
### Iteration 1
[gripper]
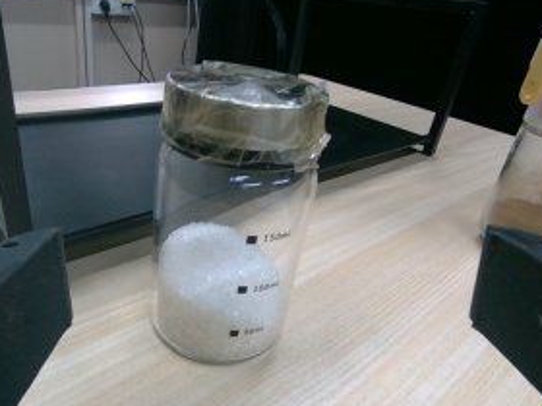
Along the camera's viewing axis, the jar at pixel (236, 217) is 15 centimeters out.
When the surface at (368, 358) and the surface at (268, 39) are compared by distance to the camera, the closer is the surface at (368, 358).
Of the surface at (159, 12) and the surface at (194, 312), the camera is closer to the surface at (194, 312).

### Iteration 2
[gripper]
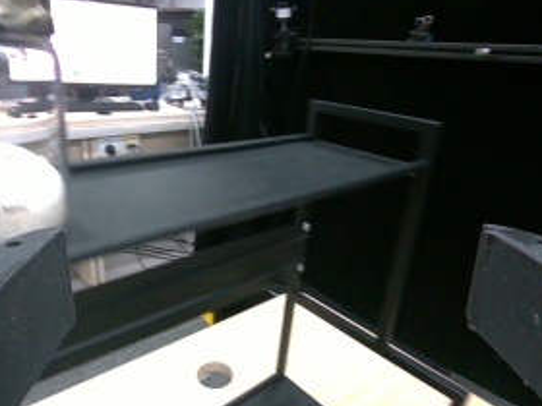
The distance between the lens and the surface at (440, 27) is 112 centimeters.

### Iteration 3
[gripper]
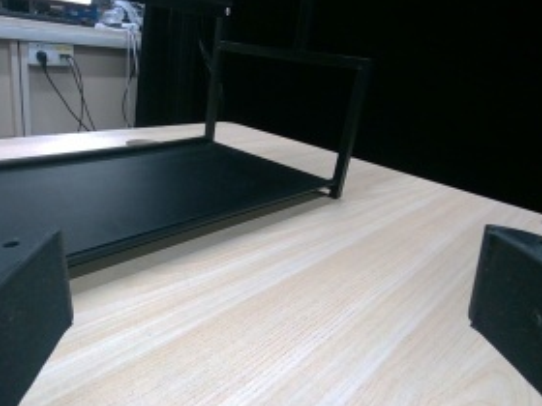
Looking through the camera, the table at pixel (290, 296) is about 27 centimeters away.
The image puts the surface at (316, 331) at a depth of 24 centimeters.
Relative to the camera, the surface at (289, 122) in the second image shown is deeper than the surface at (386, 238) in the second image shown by 24 centimeters.
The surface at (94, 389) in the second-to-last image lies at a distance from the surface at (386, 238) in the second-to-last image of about 91 centimeters.
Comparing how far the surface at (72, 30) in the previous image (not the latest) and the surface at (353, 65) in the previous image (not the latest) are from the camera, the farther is the surface at (72, 30) in the previous image (not the latest).
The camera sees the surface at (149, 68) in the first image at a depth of 180 centimeters.
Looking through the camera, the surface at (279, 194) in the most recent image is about 41 centimeters away.
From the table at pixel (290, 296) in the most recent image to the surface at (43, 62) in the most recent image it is 166 centimeters.
